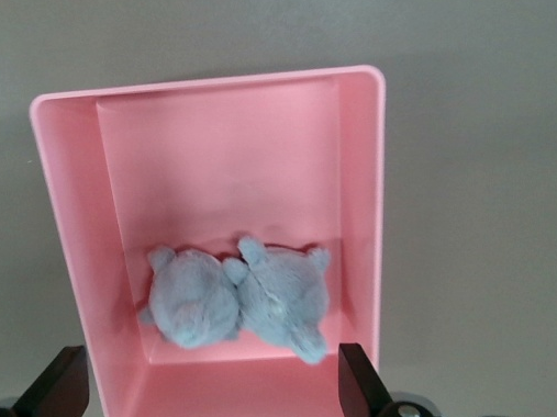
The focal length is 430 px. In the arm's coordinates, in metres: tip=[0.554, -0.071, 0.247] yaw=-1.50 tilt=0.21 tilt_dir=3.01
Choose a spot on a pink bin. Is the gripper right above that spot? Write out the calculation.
Pink bin: at (196, 162)
Going straight down, the gripper lands at: (237, 176)
Offset right in the image ≈ -0.038 m
Offset up in the image ≈ 0.014 m
Image right, in the arm's axes = (cos(yaw), sin(yaw)) = (cos(-1.50), sin(-1.50)) = (0.071, -0.997)
Image up, in the arm's axes = (-sin(yaw), cos(yaw)) = (0.997, 0.071)
Move = offset right × image right + offset up × image up = -0.038 × (0.071, -0.997) + 0.014 × (0.997, 0.071) = (0.011, 0.039) m
New position = tip + move = (0.554, -0.071) + (0.011, 0.039) = (0.565, -0.032) m
Length of the move = √(0.011² + 0.039²) = 0.041 m
Lined up (within 0.02 m)? 0.041 ≥ 0.02, so no
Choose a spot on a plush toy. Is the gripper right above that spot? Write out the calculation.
Plush toy: at (283, 296)
Going straight down, the gripper lands at: (237, 176)
Offset right in the image ≈ 0.042 m
Offset up in the image ≈ -0.089 m
Image right, in the arm's axes = (cos(yaw), sin(yaw)) = (cos(-1.50), sin(-1.50)) = (0.071, -0.997)
Image up, in the arm's axes = (-sin(yaw), cos(yaw)) = (0.997, 0.071)
Move = offset right × image right + offset up × image up = 0.042 × (0.071, -0.997) + (-0.089) × (0.997, 0.071) = (-0.086, -0.048) m
New position = tip + move = (0.554, -0.071) + (-0.086, -0.048) = (0.468, -0.119) m
Length of the move = √((-0.086)² + (-0.048)²) = 0.098 m
Lined up (within 0.02 m)? 0.098 ≥ 0.02, so no
